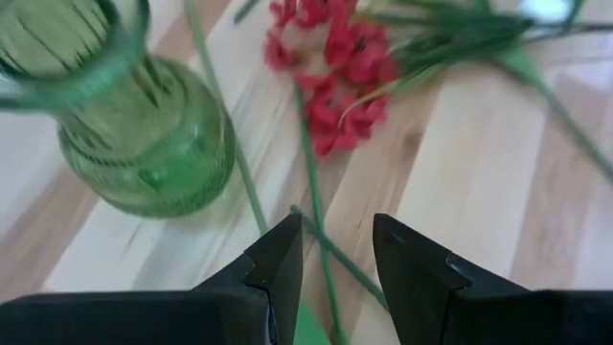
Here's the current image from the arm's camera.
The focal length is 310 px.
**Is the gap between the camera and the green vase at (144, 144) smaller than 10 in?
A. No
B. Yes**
B

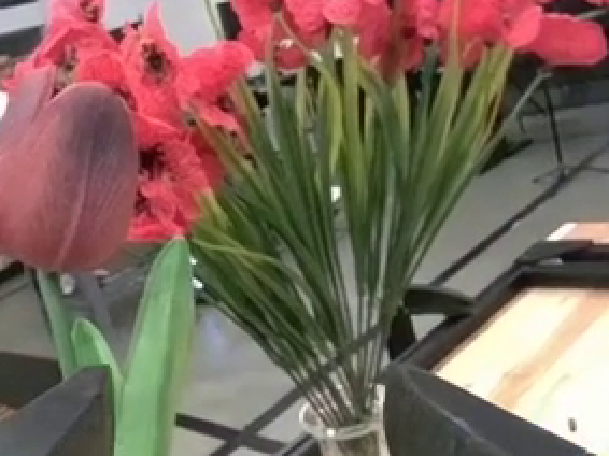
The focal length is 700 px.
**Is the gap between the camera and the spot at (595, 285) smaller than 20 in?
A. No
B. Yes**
A

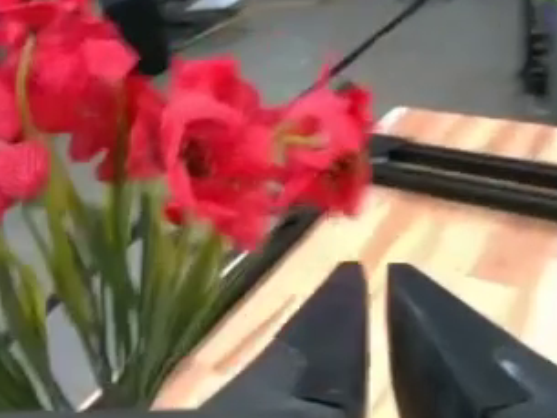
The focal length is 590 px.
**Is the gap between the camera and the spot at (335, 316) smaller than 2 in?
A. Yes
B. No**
B

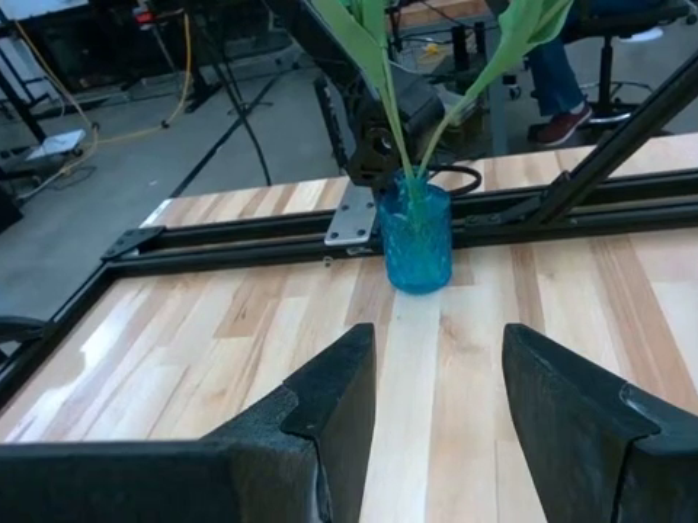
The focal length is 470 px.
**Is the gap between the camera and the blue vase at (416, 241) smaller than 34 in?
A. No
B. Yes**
B

